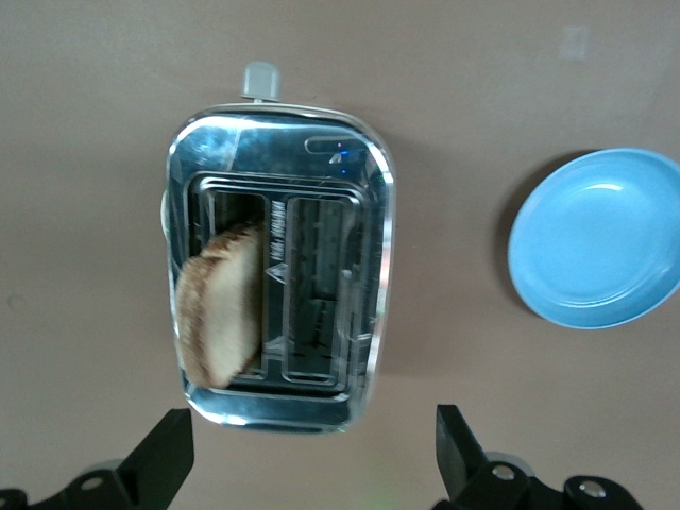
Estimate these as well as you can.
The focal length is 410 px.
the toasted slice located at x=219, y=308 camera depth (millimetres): 260
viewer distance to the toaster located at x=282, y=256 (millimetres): 279
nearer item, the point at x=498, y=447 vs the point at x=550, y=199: point at x=550, y=199
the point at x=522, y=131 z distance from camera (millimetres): 419
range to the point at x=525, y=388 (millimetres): 515
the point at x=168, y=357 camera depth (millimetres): 516
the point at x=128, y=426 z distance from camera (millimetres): 555
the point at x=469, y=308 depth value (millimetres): 483
